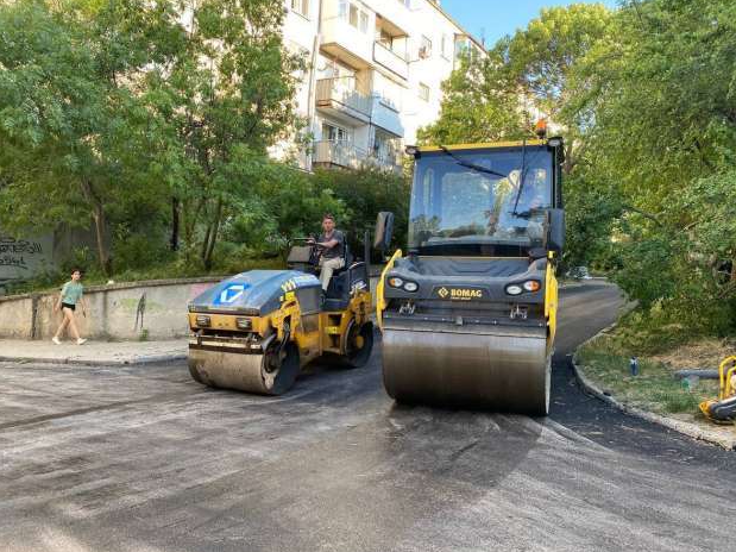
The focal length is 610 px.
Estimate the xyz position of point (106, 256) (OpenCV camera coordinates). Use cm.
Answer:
(-607, -46, 1414)

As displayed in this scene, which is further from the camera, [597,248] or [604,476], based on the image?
[597,248]

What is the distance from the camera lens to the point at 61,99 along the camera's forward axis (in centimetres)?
1134

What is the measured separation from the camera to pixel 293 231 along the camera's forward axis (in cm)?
1458

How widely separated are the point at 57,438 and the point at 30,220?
9.50 metres

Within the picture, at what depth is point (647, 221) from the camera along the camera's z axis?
1245cm

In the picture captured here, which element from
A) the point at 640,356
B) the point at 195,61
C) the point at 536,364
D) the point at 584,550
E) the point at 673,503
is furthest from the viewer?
the point at 195,61

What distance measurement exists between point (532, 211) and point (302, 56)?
9119mm

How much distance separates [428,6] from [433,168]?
3012 centimetres

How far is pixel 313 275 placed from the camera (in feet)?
28.6

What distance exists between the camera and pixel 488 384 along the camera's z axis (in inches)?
241

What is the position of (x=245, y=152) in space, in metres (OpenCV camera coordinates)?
(-2.46, -2.47, 12.28)

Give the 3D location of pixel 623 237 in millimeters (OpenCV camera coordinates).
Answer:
(4708, -713, 11380)

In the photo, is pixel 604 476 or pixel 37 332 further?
pixel 37 332

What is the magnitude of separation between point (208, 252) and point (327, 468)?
34.7 ft

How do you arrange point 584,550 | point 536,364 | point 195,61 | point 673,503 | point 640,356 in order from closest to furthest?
point 584,550, point 673,503, point 536,364, point 640,356, point 195,61

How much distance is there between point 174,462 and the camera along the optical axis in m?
4.86

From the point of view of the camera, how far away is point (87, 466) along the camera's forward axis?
4662 mm

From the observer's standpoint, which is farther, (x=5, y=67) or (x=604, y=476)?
(x=5, y=67)

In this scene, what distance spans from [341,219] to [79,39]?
669 centimetres

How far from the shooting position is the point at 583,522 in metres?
3.98

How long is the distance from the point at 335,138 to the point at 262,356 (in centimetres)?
1959

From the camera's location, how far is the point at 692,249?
986 cm
